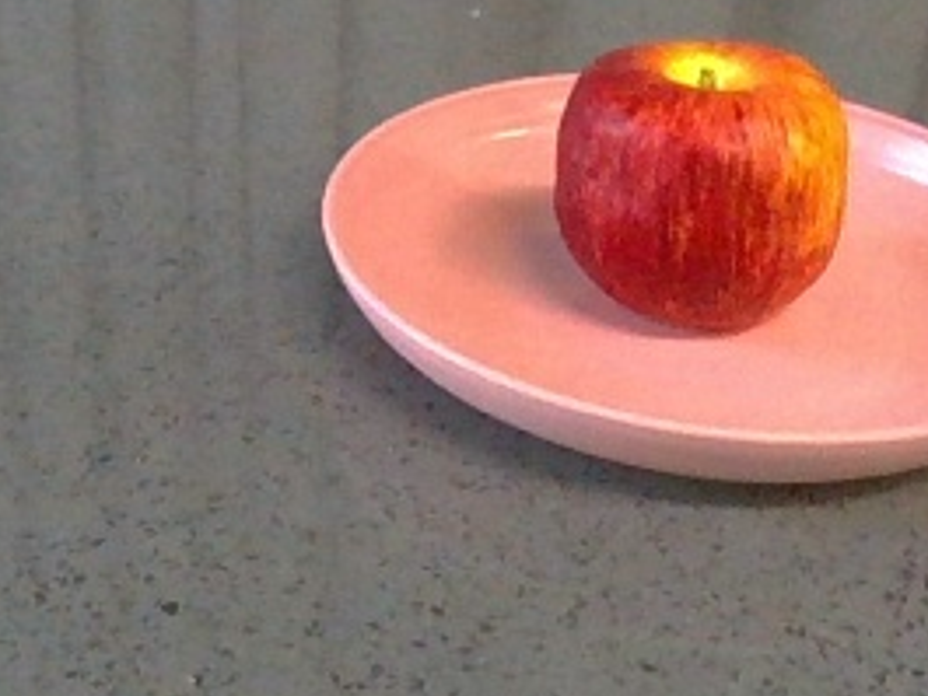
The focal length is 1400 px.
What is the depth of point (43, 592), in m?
0.27
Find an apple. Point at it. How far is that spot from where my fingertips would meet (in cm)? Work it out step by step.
Where the fingertips would meet: pixel (443, 587), depth ≈ 10.2 cm
Apple: pixel (698, 148), depth ≈ 31.5 cm
Forward = object depth - fingertip depth = 31.5 - 10.2 = 21.3 cm
Right of the fingertips ≈ 7.6 cm
Down from the fingertips ≈ -5.4 cm
Total distance = sqrt(forward^2 + right^2 + down^2) = sqrt(21.3^2 + 7.6^2 + (-5.4)^2) = 23.3 cm
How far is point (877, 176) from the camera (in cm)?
40.7
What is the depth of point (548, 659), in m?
0.26
